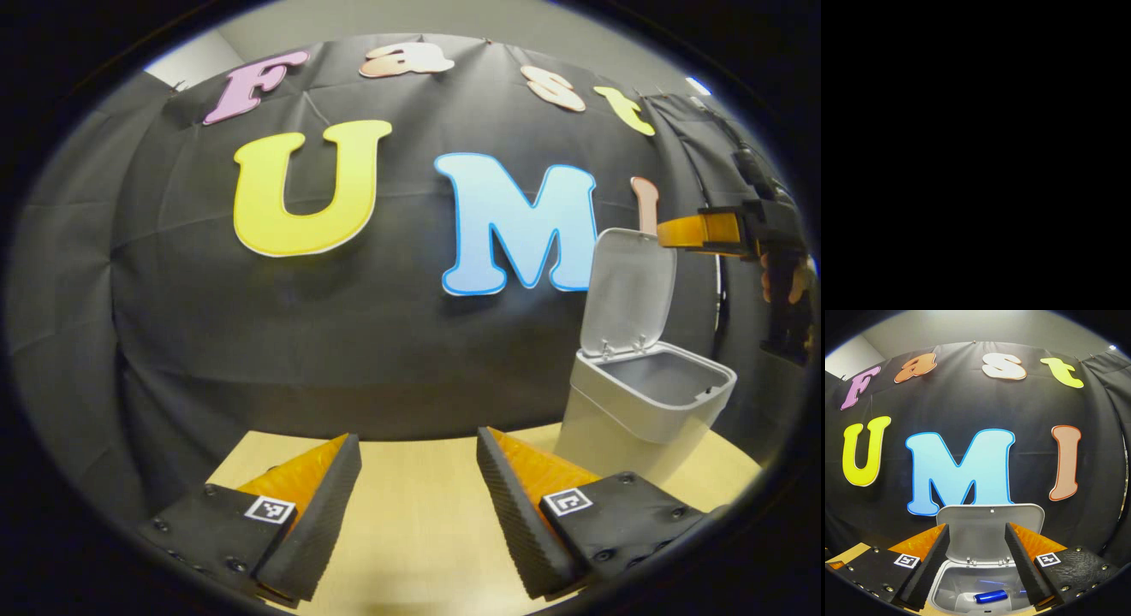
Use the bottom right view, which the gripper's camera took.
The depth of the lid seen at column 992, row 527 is 20.5 cm.
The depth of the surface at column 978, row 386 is 41.6 cm.
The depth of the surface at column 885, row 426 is 38.8 cm.
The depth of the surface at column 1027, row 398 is 40.5 cm.
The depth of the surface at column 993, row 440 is 38.3 cm.
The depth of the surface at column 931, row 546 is 8.8 cm.
